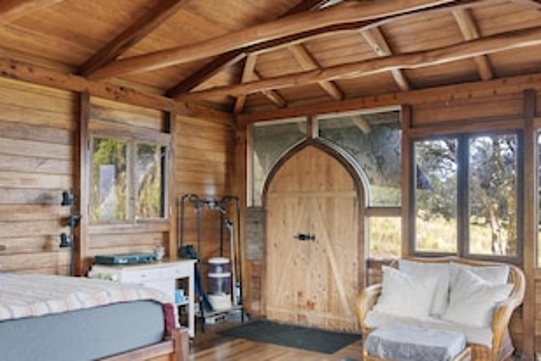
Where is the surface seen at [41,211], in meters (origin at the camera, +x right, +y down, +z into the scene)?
(-2.17, 0.30, 4.98)

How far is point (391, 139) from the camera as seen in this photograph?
6.15 m

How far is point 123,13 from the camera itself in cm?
484

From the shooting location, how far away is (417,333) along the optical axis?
406cm

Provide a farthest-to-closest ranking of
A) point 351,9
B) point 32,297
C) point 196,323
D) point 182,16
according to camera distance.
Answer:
1. point 196,323
2. point 182,16
3. point 351,9
4. point 32,297

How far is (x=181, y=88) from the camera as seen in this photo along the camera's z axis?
20.4 ft

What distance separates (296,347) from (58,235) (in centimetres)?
263

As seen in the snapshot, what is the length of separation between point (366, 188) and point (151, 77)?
2.77 metres

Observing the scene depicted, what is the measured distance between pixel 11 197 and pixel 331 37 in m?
3.52

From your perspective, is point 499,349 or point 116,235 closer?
point 499,349

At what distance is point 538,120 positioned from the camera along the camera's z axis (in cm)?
517

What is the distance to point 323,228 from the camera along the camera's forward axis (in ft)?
21.2

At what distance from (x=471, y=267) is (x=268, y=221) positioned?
2.73 m

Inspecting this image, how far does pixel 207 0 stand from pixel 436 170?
292cm

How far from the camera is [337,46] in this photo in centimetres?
576

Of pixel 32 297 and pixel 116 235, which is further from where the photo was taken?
pixel 116 235

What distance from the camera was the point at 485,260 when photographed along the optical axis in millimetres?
5359

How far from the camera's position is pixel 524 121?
17.2 feet

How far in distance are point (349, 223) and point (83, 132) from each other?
3.13m

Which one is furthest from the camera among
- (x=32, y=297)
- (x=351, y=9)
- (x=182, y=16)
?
(x=182, y=16)

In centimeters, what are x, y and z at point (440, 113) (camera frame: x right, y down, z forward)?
(181, -71, 573)

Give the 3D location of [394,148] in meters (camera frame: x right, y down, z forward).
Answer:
(1.41, -0.36, 6.10)
